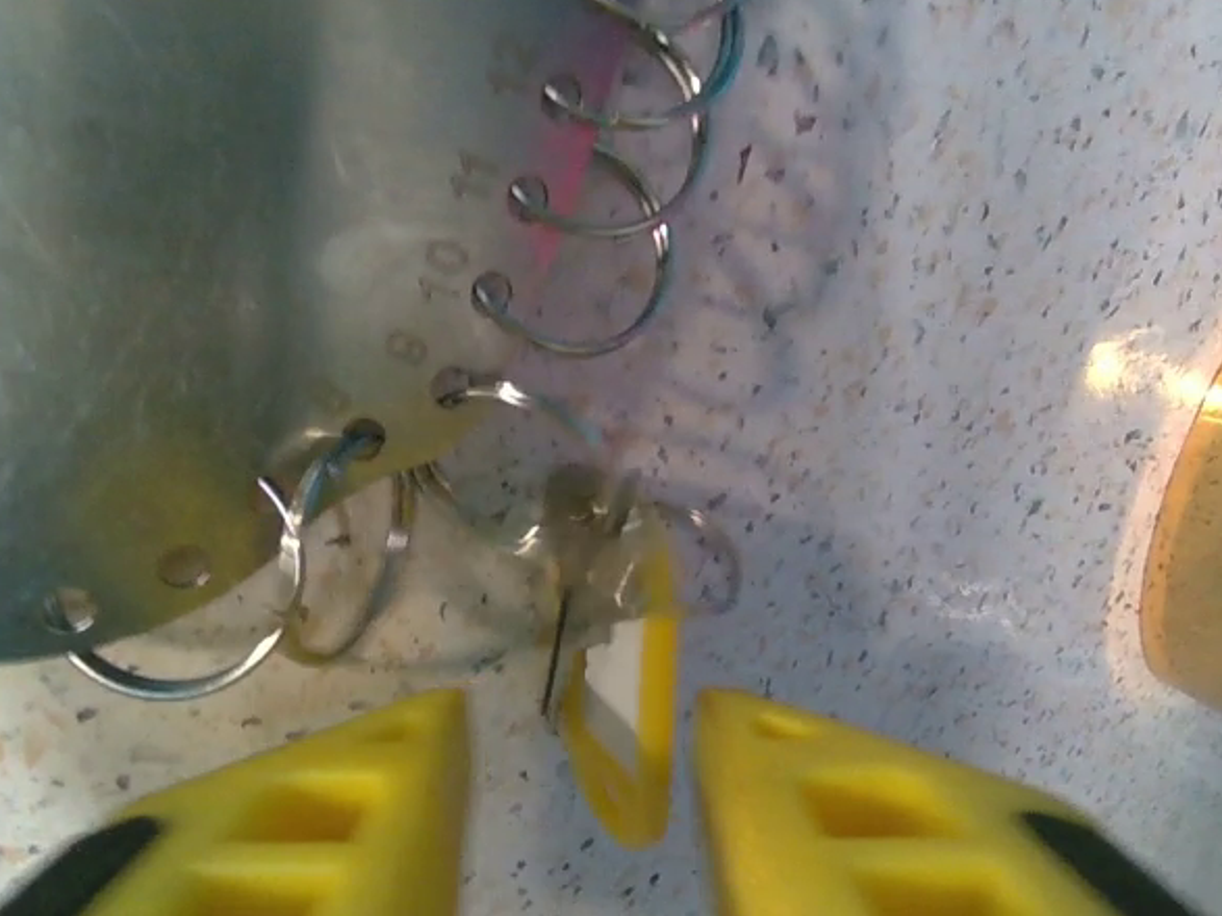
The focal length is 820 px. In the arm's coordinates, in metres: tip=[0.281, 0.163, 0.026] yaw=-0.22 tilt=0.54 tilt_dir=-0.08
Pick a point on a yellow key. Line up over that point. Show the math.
Yellow key: pixel (621, 719)
Spot straight below the gripper: (521, 656)
Offset right in the image ≈ 0.006 m
Offset up in the image ≈ -0.003 m
Image right, in the arm's axes = (cos(yaw), sin(yaw)) = (cos(-0.22), sin(-0.22)) = (0.976, -0.218)
Image up, in the arm's axes = (-sin(yaw), cos(yaw)) = (0.218, 0.976)
Move = offset right * image right + offset up * image up = 0.006 * (0.976, -0.218) + (-0.003) * (0.218, 0.976) = (0.005, -0.004) m
New position = tip + move = (0.281, 0.163) + (0.005, -0.004) = (0.286, 0.159) m
Length of the move = sqrt(0.005^2 + (-0.004)^2) = 0.006 m
Already lined up (within 0.02 m)? 0.006 < 0.02, so yes
